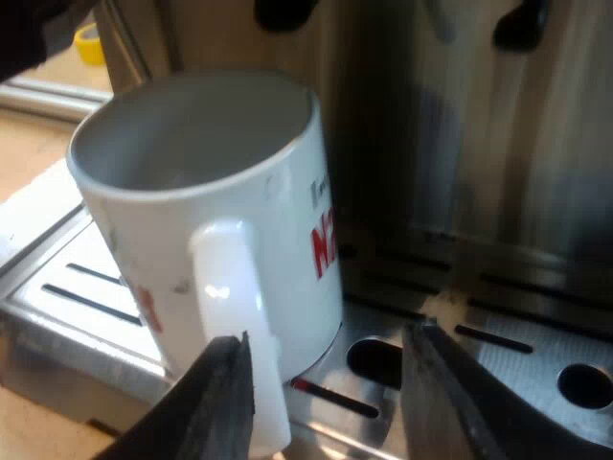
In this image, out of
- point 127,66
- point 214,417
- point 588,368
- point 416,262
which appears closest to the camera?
point 214,417

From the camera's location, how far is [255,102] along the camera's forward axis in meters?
0.214

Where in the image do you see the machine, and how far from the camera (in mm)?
(460, 125), 243 mm

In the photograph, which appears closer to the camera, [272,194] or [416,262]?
[272,194]

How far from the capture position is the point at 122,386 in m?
0.245

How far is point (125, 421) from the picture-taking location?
25.9 centimetres

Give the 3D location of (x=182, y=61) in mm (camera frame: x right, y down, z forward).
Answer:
(-67, -90, 297)

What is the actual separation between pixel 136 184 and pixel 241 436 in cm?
12.3

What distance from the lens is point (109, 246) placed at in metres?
0.189

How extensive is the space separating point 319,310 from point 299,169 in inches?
2.48

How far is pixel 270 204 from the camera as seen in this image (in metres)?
0.175

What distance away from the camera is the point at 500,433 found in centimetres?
8.5

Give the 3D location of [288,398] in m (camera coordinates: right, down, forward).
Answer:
(-0.010, 0.060, 0.224)

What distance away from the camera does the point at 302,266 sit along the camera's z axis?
198 mm

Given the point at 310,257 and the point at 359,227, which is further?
the point at 359,227

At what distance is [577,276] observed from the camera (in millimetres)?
250

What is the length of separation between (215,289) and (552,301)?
0.501 feet

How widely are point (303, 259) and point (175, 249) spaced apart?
1.71 inches
